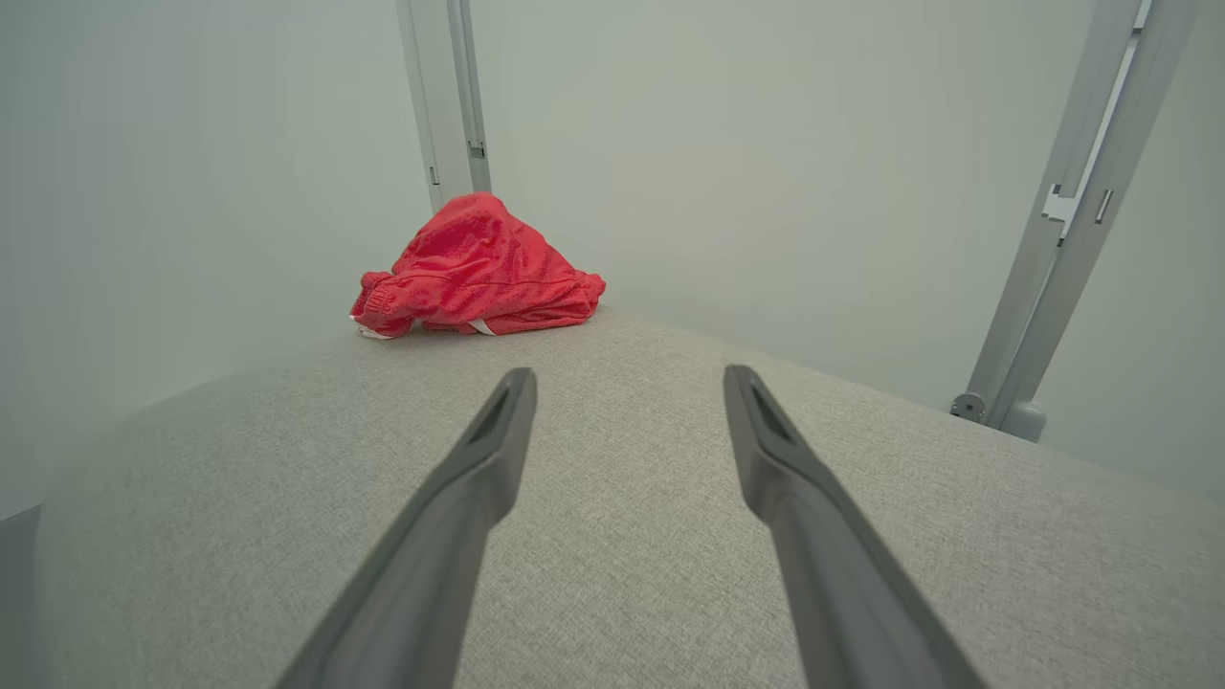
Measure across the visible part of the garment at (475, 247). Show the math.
Real span ~ 14.7 cm
Endpoints: (474, 193), (479, 330)
Span in pixels = sqrt((479 - 474)**2 + (330 - 193)**2) = 137 px
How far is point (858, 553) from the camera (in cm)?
6.4
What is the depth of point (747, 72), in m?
0.652
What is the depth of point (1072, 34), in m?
0.445
